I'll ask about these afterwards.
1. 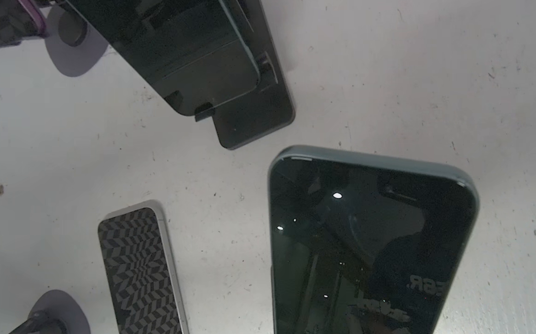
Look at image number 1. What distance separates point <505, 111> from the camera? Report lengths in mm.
Maybe 214 millimetres.

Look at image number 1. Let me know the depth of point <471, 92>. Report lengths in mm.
Estimated at 224 millimetres.

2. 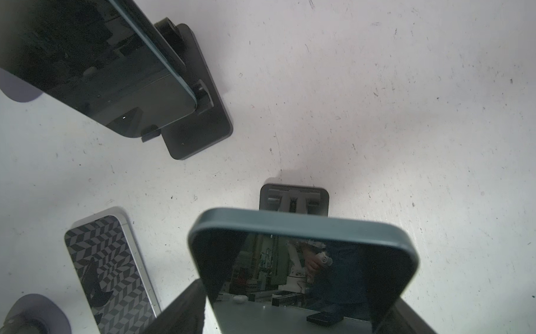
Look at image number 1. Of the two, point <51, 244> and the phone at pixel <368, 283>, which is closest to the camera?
Looks like the phone at pixel <368, 283>.

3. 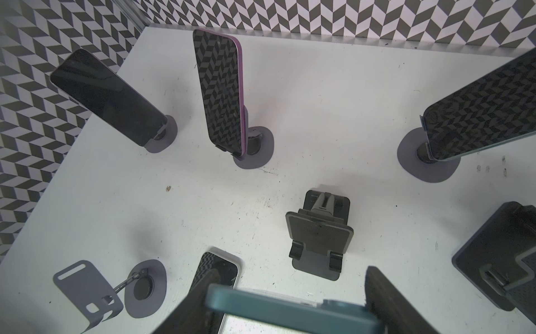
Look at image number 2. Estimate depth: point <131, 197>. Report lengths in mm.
Estimated at 236 millimetres.

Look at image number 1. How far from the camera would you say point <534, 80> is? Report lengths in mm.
210 millimetres or so.

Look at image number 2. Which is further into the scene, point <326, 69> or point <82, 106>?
I think point <326, 69>.

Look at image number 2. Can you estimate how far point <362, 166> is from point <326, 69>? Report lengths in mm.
They're about 101 millimetres apart.

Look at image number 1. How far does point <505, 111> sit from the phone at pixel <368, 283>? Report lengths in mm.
Straight line: 183 millimetres.

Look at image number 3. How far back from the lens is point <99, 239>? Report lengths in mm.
It's about 362 millimetres away.

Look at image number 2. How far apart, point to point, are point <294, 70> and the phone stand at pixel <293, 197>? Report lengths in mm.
~124 millimetres

